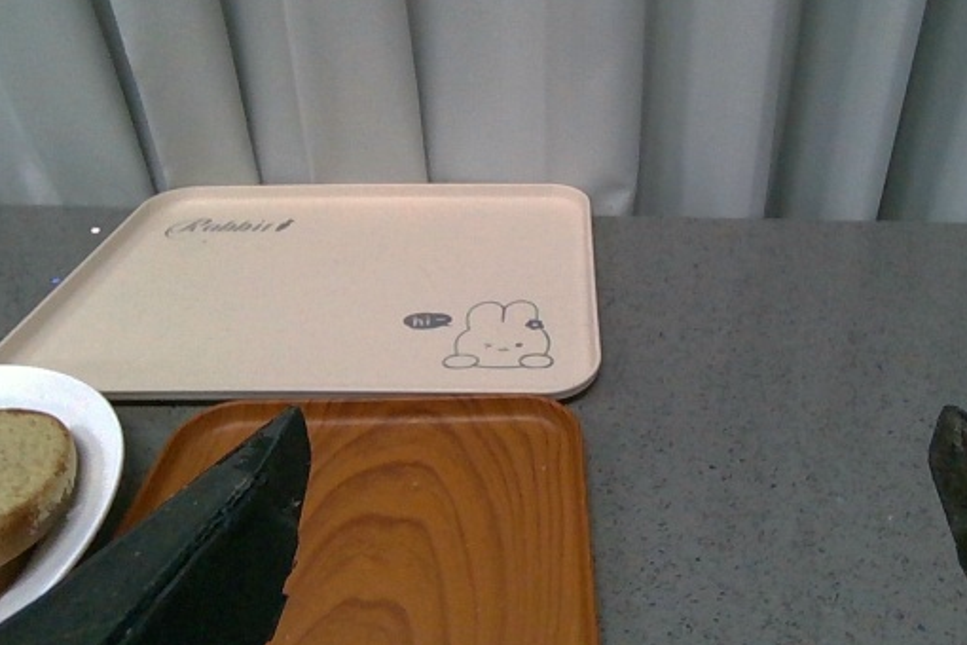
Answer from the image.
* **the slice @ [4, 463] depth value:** 347 mm
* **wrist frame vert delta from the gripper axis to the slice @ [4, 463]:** down 188 mm
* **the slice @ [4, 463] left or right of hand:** left
